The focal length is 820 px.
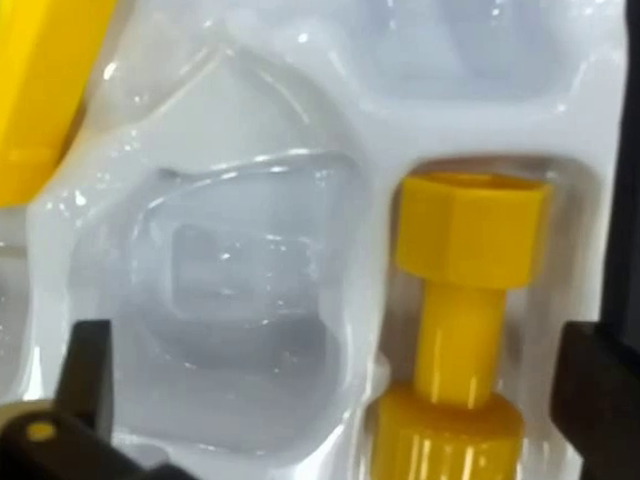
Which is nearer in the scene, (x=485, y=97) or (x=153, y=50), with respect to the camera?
(x=485, y=97)

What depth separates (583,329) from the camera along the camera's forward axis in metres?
0.160

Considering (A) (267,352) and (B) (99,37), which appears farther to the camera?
(A) (267,352)

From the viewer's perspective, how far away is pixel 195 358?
0.619 ft

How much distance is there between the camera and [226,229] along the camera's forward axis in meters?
0.194

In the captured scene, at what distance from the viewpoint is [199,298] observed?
0.196 metres

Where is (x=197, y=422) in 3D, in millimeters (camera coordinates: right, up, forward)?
(-27, -40, 177)

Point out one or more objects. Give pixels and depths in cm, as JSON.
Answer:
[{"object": "yellow dumbbell-shaped toy", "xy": [461, 337], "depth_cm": 15.6}, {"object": "yellow toy tape measure", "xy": [31, 59], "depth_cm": 15.8}]

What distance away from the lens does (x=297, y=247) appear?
196 mm

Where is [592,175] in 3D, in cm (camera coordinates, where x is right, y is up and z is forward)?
(4.6, 1.1, 15.1)

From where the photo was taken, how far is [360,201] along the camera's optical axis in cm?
16.0

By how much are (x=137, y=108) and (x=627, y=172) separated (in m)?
0.097

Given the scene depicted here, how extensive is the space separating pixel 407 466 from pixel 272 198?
0.220 ft

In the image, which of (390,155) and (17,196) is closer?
(390,155)

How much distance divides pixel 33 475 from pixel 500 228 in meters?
0.087

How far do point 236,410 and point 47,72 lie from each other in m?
0.084

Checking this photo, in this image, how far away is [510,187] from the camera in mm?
148

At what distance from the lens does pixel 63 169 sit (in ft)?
0.558
